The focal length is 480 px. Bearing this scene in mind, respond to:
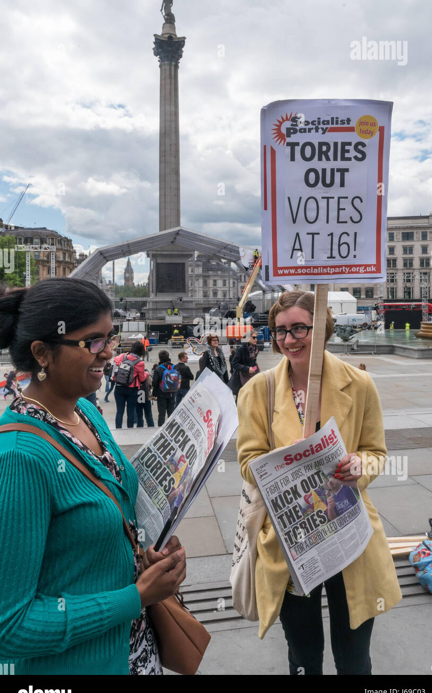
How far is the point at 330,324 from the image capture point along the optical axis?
104 inches

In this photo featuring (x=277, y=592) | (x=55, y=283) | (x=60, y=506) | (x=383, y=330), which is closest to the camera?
(x=60, y=506)

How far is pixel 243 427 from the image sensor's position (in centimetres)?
245

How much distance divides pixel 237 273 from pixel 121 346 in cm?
3034

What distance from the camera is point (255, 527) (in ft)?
7.65

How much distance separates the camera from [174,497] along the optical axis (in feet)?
5.37

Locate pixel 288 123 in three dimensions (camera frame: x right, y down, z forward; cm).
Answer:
(32, -100, 218)

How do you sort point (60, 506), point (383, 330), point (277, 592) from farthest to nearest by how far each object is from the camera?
point (383, 330)
point (277, 592)
point (60, 506)

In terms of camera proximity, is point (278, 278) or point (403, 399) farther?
point (403, 399)

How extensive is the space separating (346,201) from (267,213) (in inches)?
14.5

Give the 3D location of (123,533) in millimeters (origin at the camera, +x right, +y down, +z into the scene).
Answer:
(-299, 602, 1556)

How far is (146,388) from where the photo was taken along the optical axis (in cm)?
981

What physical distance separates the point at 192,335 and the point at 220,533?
30.2 m

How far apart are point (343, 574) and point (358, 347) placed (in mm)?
26327

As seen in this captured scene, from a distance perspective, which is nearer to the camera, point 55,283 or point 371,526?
point 55,283

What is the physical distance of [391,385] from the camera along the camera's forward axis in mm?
14986

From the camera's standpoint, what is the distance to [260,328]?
107ft

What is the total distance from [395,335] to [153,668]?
40.0 meters

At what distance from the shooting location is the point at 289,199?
2.23m

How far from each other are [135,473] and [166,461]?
0.16m

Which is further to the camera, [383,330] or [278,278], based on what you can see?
[383,330]

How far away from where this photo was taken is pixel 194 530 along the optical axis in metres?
4.92

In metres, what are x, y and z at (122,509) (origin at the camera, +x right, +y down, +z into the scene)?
(-0.32, 0.55, 1.64)
